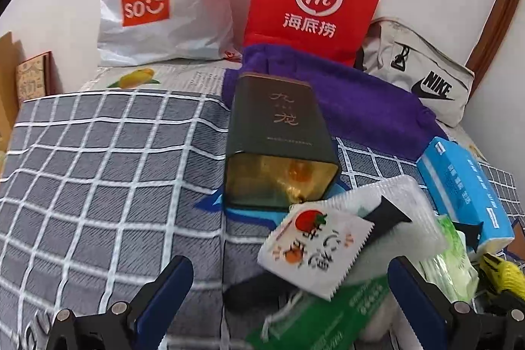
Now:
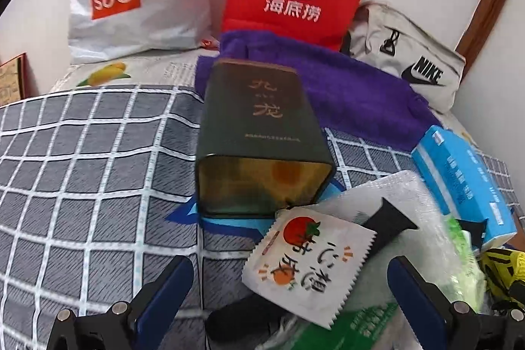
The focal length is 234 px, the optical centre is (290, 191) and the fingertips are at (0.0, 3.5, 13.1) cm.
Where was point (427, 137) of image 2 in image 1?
[430, 147]
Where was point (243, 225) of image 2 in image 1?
[261, 216]
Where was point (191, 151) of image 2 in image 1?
[217, 151]
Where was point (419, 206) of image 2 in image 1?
[414, 204]
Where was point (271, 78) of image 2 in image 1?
[289, 91]
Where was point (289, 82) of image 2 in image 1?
[305, 95]
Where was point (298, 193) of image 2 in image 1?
[309, 190]
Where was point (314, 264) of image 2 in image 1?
[320, 248]
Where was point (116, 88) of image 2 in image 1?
[149, 92]
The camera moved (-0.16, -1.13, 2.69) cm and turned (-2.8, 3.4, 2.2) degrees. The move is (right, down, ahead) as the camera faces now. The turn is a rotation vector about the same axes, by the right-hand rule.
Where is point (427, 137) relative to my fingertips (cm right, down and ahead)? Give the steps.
In image 1: (430, 147)
Lens distortion: too large to triangulate
Depth by eye ≈ 25.1 cm
Right of the camera ≈ 17.1 cm
Down from the camera ≈ -6.7 cm
Offset = (right, down, depth) − fingertips = (17.1, -6.7, 25.1) − (0.0, 3.5, 13.1) = (17.1, -10.2, 12.0) cm
Between the fingers? no
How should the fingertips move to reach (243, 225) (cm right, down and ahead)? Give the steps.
In image 1: (261, 216)
Lens distortion: small
Corrected for the turn = (261, 216) rotated by (2.8, -3.4, -2.2) degrees = (248, 206)
Shift in y = 206 − 225 = -19 px
Pixels from centre = 206 − 191 = 15 px
Depth = (focal length × move down − pixels from centre × move ahead) / shift = (234 × (-1.13) − 15 × 2.69) / (-19) = (-264.42 − 40.35) / (-19) = -304.77 / (-19) = 16.0 cm
Right of the camera = (x − centre x) × depth / focal length = (243 − 290) × 16.0 / 234 = -3.2 cm
Down from the camera = (y − centre y) × depth / focal length = (225 − 191) × 16.0 / 234 = 2.3 cm
Offset = (right, down, depth) − fingertips = (-3.2, 2.3, 16.0) − (0.0, 3.5, 13.1) = (-3.2, -1.2, 2.9) cm
Between the fingers? no
